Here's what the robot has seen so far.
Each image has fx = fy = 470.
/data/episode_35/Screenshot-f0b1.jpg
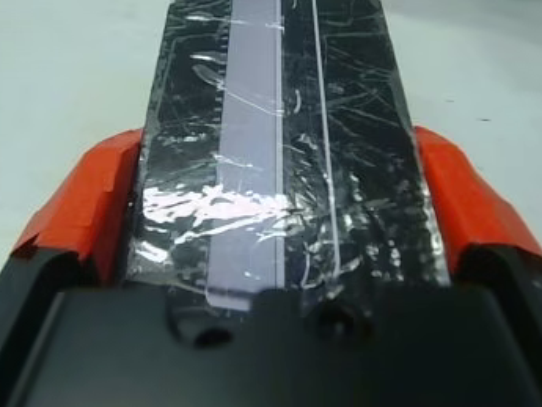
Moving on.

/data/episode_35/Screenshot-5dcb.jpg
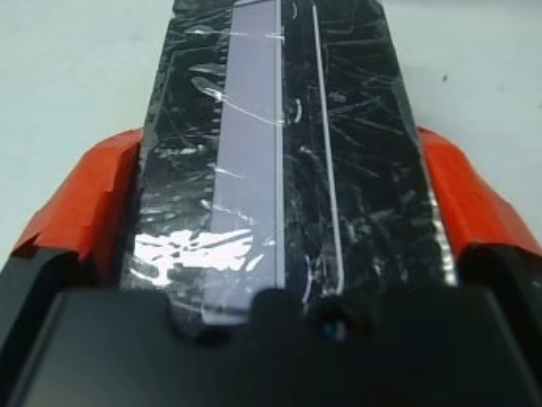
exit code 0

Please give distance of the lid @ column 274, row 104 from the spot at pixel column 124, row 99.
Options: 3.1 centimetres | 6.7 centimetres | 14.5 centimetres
6.7 centimetres
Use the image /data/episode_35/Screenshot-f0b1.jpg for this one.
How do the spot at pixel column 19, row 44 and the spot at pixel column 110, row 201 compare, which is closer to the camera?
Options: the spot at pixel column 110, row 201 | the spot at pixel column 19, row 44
the spot at pixel column 110, row 201
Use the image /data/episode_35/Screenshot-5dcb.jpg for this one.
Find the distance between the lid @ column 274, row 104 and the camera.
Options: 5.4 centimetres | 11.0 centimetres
11.0 centimetres
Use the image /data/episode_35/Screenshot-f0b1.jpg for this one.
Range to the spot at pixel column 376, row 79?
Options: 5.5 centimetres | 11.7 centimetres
11.7 centimetres
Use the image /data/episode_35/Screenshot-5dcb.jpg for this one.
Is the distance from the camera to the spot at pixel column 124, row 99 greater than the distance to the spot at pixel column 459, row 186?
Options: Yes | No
Yes
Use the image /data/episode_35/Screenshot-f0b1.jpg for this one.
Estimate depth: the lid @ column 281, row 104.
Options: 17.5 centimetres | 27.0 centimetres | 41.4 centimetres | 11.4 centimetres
11.4 centimetres
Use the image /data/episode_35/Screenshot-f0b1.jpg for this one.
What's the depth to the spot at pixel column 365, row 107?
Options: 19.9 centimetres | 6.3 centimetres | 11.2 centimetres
11.2 centimetres
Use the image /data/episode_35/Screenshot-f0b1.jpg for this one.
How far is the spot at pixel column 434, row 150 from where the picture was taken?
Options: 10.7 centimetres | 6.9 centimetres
10.7 centimetres
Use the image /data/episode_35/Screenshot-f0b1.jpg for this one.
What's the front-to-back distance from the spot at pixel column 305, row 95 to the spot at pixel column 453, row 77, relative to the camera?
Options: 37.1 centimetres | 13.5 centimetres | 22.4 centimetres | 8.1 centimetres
8.1 centimetres
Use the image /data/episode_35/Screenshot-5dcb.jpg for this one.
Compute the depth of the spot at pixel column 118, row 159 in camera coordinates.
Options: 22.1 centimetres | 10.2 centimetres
10.2 centimetres
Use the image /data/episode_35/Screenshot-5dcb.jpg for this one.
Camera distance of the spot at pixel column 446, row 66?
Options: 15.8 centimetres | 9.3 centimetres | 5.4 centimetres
15.8 centimetres
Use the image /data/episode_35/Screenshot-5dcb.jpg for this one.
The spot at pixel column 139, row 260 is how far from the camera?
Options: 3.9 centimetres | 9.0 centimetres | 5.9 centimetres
9.0 centimetres
